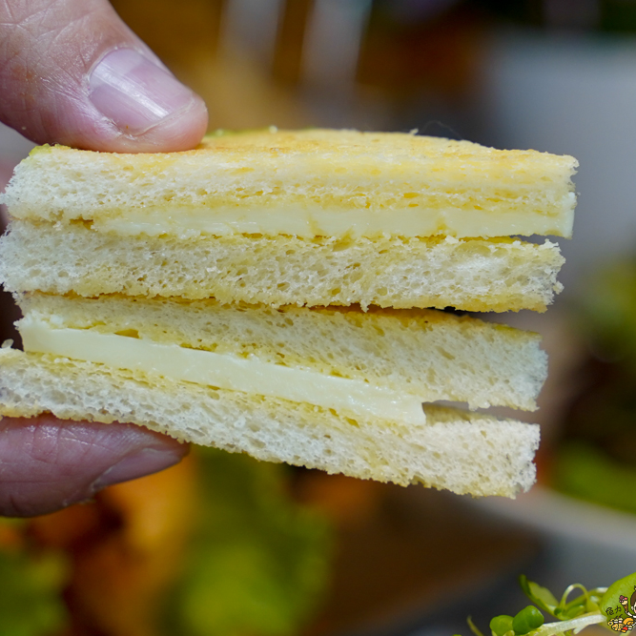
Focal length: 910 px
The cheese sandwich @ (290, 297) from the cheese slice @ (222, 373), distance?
18 mm

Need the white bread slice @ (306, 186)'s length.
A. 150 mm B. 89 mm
B

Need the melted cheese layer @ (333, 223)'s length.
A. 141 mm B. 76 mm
B

